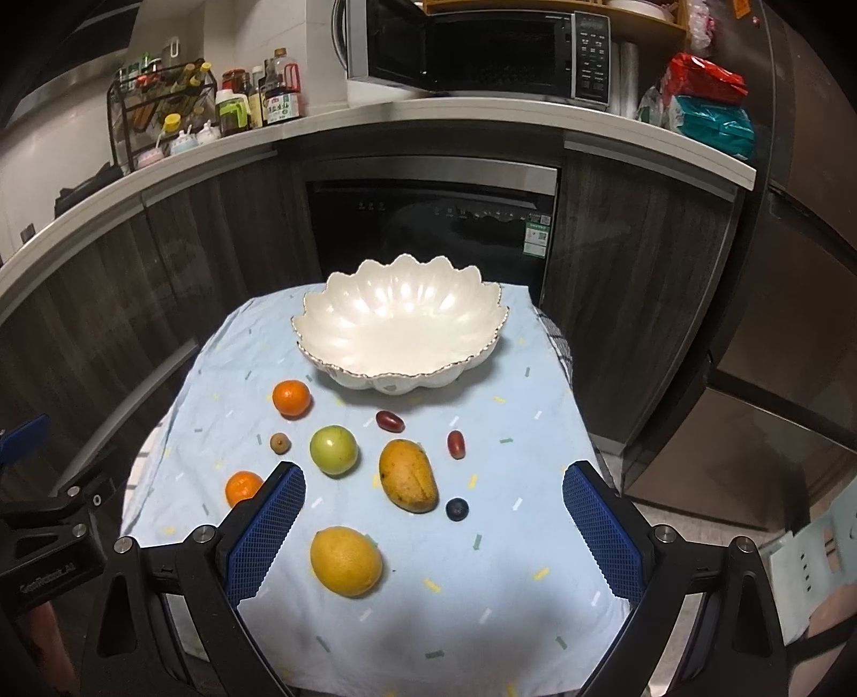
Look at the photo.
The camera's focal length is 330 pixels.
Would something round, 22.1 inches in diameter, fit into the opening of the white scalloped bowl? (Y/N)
N
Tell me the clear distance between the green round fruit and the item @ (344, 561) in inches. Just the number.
2.8
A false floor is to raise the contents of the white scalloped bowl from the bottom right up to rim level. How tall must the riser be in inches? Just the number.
2.4
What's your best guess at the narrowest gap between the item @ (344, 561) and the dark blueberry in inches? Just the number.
3.0
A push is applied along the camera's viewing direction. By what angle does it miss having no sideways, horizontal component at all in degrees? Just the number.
51
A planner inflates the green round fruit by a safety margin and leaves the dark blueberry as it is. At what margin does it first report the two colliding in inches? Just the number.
3.8
